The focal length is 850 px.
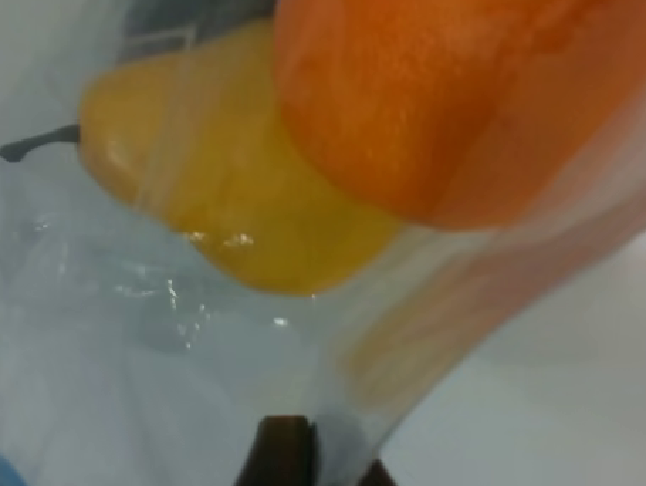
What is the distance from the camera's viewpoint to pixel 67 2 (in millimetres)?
327

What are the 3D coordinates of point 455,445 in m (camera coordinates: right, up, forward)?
(0.034, -0.053, 0.225)

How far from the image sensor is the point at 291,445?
0.10 meters

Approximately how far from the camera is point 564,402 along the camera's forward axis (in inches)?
7.90

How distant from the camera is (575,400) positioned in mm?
198

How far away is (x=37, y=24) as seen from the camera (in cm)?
34.6

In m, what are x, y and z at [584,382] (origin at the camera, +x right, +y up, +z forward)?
(0.058, -0.031, 0.196)

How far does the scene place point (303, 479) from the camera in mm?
96

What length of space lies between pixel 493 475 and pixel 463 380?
2.5 cm

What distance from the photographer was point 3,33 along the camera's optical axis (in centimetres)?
37.2

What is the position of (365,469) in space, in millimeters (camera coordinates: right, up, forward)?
(5, -26, 99)

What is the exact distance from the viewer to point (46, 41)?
342 millimetres

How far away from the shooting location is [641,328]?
18.5cm
